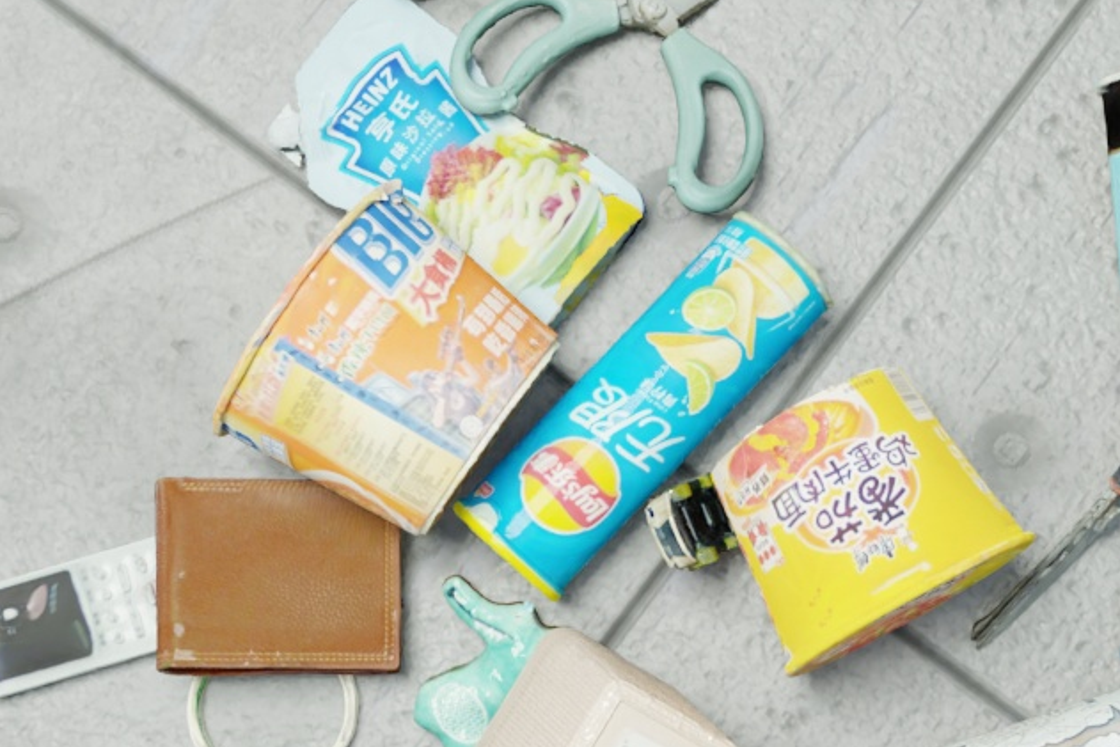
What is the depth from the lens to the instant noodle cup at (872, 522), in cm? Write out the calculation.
Edges: (784, 668), (1034, 536)
Physical size parallel to the image plane ≈ 13.9 cm
Size in pixels = √((1034 - 784)² + (668 - 536)²) = 283 px
Focal length ≈ 1630 px
Distance from the camera = focal length · physical size / size in pixels = 1630 · 13.9 / 283 = 80.1 cm
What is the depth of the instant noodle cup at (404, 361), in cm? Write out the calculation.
Edges: (469, 256), (308, 480)
Physical size parallel to the image plane ≈ 13.4 cm
Size in pixels = √((469 - 308)² + (480 - 256)²) = 276 px
Distance from the camera = focal length · physical size / size in pixels = 1630 · 13.4 / 276 = 79.1 cm
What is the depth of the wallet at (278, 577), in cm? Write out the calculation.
Edges: (157, 576), (402, 576)
Physical size parallel to the image plane ≈ 12.4 cm
Size in pixels = 402 - 157 = 245 px
Distance from the camera = focal length · physical size / size in pixels = 1630 · 12.4 / 245 = 82.5 cm
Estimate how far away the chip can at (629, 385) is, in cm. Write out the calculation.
Edges: (795, 252), (501, 556)
Physical size parallel to the image plane ≈ 21.5 cm
Size in pixels = √((795 - 501)² + (556 - 252)²) = 423 px
Distance from the camera = focal length · physical size / size in pixels = 1630 · 21.5 / 423 = 82.8 cm
